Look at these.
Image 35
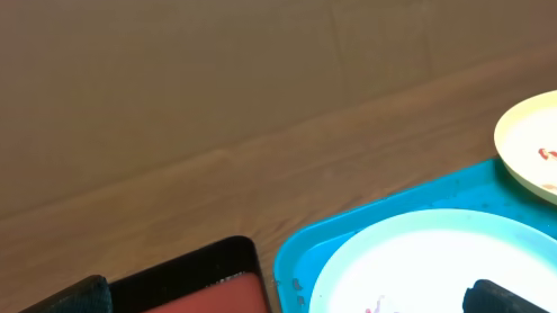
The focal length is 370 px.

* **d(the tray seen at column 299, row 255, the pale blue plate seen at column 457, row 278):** 13.5 cm
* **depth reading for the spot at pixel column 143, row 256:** 42.4 cm
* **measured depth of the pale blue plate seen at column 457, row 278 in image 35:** 26.7 cm
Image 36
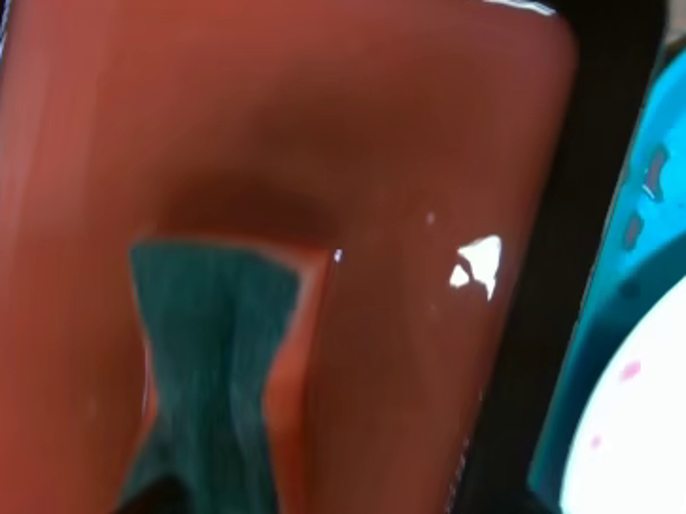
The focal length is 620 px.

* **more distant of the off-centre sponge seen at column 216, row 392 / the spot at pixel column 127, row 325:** The spot at pixel column 127, row 325
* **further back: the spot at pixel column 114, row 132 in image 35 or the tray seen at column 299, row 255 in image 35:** The spot at pixel column 114, row 132 in image 35
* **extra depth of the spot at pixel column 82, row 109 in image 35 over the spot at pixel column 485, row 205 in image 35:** 26.0 cm
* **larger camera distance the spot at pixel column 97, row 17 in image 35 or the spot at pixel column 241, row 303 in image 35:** The spot at pixel column 97, row 17 in image 35
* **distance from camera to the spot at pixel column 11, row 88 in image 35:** 56.2 cm
